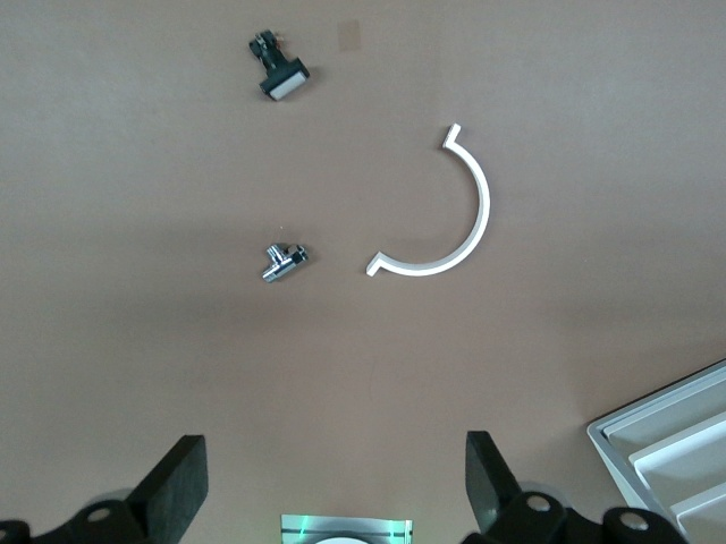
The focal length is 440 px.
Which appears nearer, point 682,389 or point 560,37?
point 560,37

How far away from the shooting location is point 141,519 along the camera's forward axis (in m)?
0.11

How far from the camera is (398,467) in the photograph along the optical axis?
0.61 meters

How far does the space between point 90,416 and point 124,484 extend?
0.385ft

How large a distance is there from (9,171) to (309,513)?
595mm

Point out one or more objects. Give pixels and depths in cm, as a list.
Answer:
- cabinet (682, 453): 48.9 cm

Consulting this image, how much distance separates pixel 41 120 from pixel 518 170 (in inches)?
21.65

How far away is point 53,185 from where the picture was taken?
0.52 m

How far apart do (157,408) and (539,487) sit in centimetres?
54.4

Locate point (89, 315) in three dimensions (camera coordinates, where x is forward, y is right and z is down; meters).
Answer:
(0.564, -0.359, 0.050)

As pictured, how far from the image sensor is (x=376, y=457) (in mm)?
611

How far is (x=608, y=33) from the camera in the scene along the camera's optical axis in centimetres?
45.9

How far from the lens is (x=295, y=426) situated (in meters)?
0.60

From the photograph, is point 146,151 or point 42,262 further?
point 42,262

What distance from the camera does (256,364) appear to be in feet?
1.89

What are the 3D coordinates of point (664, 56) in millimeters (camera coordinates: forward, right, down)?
(463, 316, -235)

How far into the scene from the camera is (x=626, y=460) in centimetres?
51.6

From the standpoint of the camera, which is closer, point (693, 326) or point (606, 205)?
point (606, 205)
